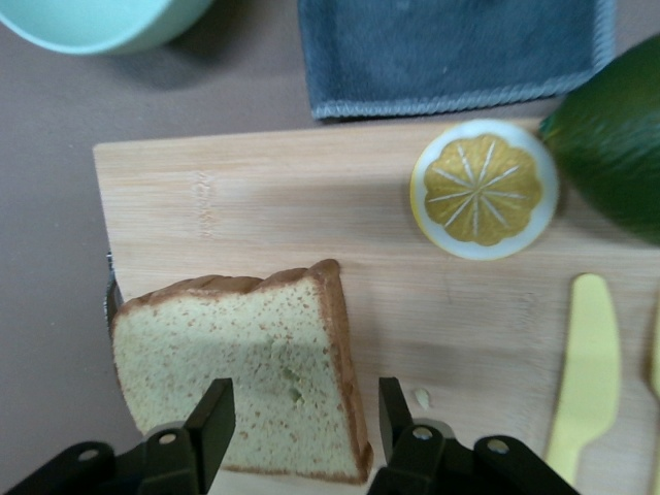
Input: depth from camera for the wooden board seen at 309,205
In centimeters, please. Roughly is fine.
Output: 19 centimeters
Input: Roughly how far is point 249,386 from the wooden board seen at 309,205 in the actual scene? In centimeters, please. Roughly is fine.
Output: 10 centimeters
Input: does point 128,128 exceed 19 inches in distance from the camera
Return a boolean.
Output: false
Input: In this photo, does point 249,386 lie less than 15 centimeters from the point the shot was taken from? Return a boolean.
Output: false
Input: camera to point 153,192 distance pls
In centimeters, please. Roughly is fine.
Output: 22 centimeters
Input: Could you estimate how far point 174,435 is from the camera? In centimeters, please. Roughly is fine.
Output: 11 centimeters
